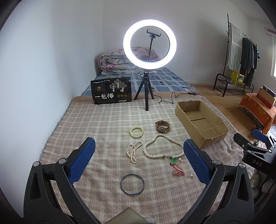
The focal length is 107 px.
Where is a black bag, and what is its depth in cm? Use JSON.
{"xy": [112, 93], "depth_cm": 59.8}
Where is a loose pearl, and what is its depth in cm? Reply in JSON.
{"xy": [191, 175], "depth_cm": 25.6}
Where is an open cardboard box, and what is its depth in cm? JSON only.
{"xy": [200, 120], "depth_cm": 47.6}
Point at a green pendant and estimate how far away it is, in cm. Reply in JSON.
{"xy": [174, 160], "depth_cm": 31.2}
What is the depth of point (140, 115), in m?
0.524
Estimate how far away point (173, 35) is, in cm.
40.0
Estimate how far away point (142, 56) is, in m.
1.117
